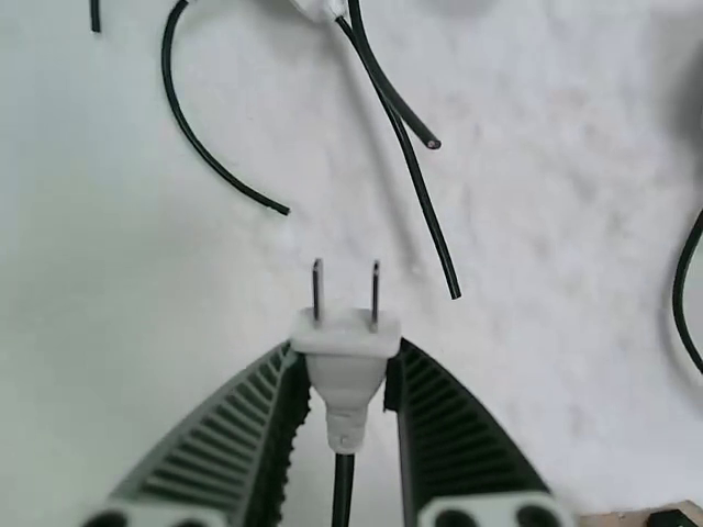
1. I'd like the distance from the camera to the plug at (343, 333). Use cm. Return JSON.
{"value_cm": 12.0}
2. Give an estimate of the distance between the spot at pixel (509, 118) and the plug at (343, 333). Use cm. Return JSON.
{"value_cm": 15.0}
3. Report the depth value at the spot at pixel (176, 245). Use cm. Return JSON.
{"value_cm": 25.3}
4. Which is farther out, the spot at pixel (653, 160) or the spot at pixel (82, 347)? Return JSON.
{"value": "spot at pixel (82, 347)"}
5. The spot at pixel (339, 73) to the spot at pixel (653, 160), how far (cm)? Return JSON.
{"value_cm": 14.3}
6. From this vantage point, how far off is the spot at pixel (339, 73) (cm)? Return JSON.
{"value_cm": 22.3}
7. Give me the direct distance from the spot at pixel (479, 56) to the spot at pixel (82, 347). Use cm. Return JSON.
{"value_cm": 25.5}
